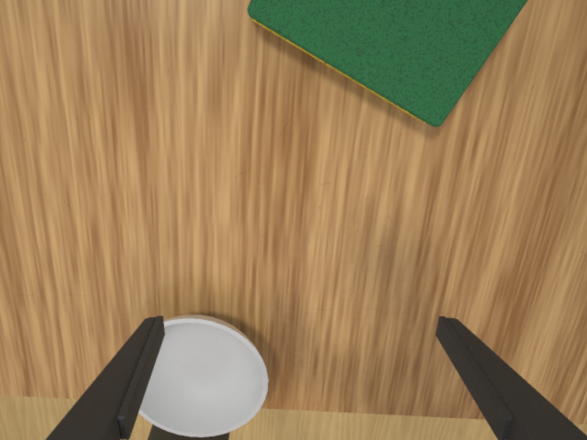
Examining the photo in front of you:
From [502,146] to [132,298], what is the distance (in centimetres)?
24.4

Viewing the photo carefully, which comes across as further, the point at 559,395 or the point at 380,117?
the point at 559,395

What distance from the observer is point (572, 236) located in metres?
0.27

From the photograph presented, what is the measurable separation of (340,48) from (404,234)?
119 mm

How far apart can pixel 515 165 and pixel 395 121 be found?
0.246 ft

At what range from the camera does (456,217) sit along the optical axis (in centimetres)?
26.4

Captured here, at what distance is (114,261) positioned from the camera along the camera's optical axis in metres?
0.26

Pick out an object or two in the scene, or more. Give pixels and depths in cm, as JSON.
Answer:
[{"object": "sponge", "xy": [396, 44], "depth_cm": 20.5}, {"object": "bowl", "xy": [204, 379], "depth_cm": 29.4}]

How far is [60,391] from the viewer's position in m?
0.30

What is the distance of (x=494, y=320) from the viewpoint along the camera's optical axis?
291mm

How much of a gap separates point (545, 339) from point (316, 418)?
3.131 feet

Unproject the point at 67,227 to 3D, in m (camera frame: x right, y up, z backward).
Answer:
(-0.141, -0.005, -0.254)

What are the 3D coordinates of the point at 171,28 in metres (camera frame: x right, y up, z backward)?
(-0.064, 0.100, -0.218)

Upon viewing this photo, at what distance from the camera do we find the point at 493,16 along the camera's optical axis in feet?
0.67

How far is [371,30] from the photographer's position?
202mm

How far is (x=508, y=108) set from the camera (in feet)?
0.79

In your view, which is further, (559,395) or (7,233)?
(559,395)
